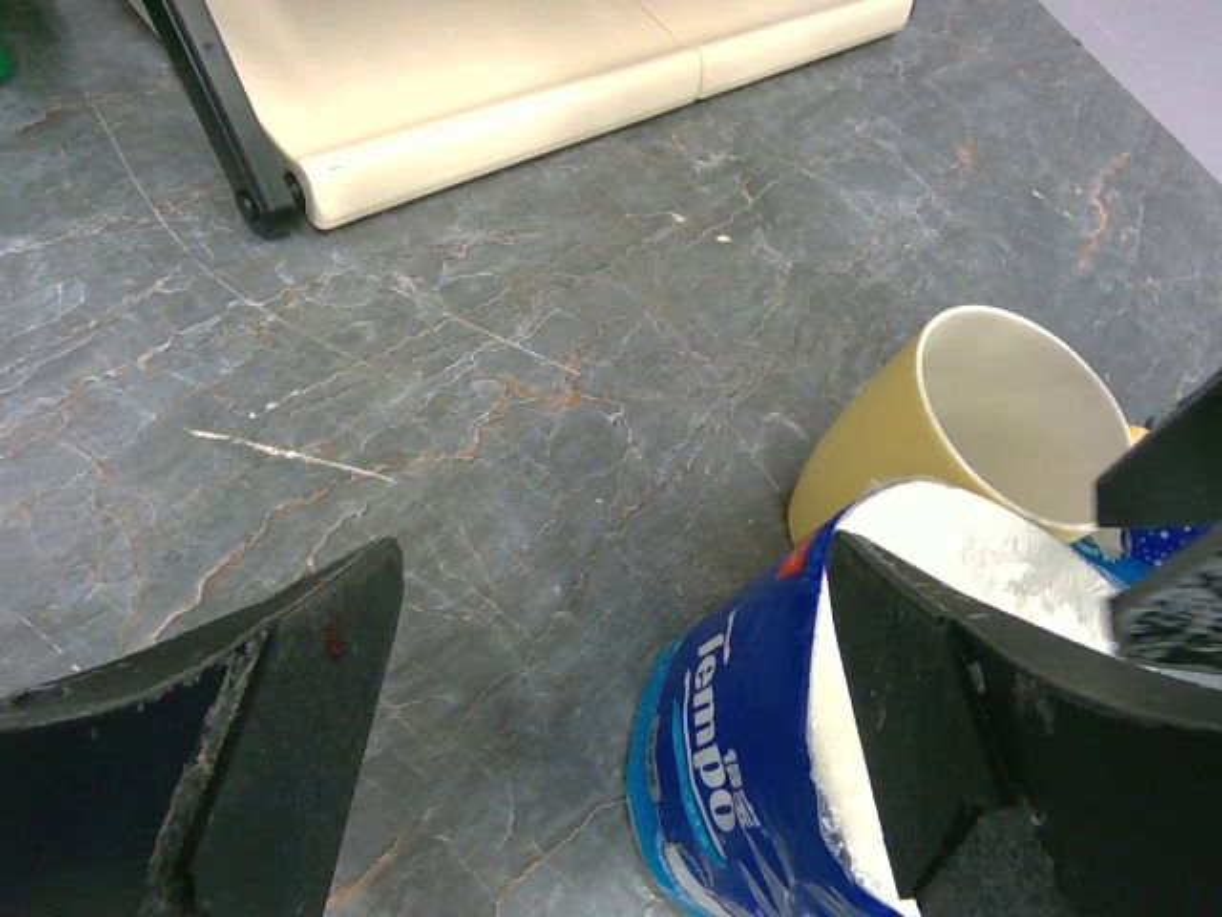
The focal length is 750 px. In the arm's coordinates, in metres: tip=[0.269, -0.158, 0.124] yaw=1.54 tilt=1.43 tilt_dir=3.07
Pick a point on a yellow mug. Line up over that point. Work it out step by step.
Yellow mug: at (986, 405)
Spot straight below the gripper: (519, 694)
Offset right in the image ≈ 0.154 m
Offset up in the image ≈ 0.098 m
Image right, in the arm's axes = (cos(yaw), sin(yaw)) = (cos(1.54), sin(1.54)) = (0.031, 1.000)
Image up, in the arm's axes = (-sin(yaw), cos(yaw)) = (-1.000, 0.031)
Move = offset right × image right + offset up × image up = 0.154 × (0.031, 1.000) + 0.098 × (-1.000, 0.031) = (-0.093, 0.157) m
Target = tip + move = (0.269, -0.158) + (-0.093, 0.157) = (0.176, -0.001) m
Length of the move = √((-0.093)² + 0.157²) = 0.182 m
Lined up already (within 0.02 m)? 0.182 ≥ 0.02, so no
